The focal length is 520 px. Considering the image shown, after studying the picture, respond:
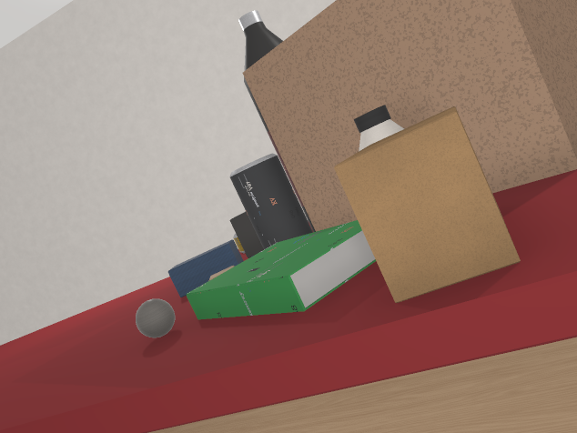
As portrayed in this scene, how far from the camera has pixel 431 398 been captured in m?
1.440

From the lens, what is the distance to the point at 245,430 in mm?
1771

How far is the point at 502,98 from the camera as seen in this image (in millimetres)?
426

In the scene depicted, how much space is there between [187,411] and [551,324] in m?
0.226

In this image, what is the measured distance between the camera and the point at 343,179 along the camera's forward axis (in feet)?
0.946

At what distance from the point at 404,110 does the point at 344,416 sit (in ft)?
4.203

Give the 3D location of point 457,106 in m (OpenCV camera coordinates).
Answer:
(0.146, -0.095, 0.454)

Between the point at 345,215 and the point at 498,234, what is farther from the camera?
the point at 345,215

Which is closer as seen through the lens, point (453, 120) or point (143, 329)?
point (453, 120)

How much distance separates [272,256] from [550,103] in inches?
10.38

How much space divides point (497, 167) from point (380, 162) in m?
0.214

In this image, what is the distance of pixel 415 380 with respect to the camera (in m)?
1.579

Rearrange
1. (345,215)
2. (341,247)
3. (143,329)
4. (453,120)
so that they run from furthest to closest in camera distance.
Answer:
(345,215) → (143,329) → (341,247) → (453,120)

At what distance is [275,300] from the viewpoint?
15.30 inches

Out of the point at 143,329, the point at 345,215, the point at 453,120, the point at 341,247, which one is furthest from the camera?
the point at 345,215

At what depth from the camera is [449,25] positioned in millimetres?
433

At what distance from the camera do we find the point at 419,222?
28.1 centimetres

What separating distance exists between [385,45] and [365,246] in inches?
7.63

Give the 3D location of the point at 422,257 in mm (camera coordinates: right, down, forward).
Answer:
(73, 22, 285)

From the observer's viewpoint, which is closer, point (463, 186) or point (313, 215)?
point (463, 186)

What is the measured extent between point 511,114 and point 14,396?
56.1 centimetres

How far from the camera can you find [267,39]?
706 millimetres

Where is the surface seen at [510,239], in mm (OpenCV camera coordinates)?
(114, 12, 270)
